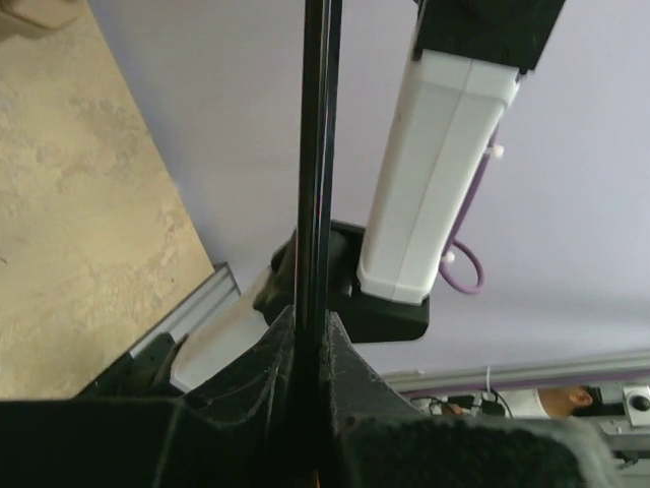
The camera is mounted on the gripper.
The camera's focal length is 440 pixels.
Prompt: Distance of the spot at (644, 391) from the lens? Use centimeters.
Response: 63.3 centimeters.

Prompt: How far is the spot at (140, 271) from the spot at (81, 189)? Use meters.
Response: 0.140 meters.

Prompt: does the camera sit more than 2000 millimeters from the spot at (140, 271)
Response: No.

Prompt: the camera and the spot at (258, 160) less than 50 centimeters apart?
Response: No.

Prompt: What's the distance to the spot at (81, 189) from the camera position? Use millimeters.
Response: 591 millimeters.

